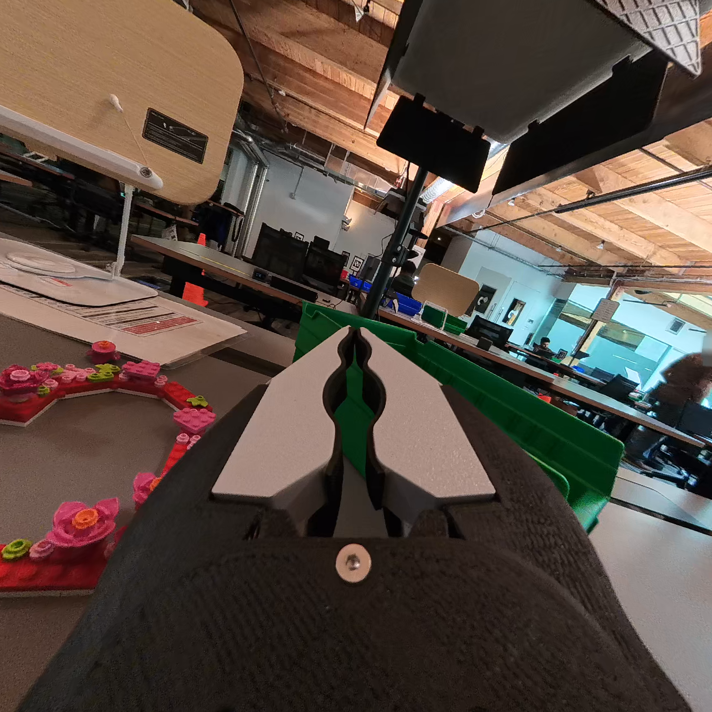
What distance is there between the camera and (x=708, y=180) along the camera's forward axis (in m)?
3.548

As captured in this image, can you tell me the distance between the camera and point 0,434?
16.7cm

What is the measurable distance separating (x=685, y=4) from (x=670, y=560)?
20.16 inches

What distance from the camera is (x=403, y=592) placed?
4.7cm

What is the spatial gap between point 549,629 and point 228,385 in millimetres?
310

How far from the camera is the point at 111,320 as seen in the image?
1.109ft

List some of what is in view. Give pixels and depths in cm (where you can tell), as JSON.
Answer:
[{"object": "plastic-sleeved sheet", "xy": [127, 319], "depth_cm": 35.7}, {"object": "green bin", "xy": [501, 416]}]

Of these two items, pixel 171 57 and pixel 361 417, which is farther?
pixel 171 57

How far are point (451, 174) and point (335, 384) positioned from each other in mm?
494

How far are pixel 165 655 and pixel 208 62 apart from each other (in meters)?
0.596

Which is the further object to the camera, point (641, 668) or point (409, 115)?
point (409, 115)

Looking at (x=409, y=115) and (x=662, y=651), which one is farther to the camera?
(x=409, y=115)

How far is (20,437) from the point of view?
0.170 meters

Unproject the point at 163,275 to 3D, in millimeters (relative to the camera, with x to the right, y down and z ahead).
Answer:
(-2321, -967, 3598)

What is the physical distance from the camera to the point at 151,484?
0.469 feet

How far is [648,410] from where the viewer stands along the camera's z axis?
4.133 m

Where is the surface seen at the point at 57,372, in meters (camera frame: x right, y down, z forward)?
(-0.206, 0.011, 0.206)

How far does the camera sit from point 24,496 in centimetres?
14.3
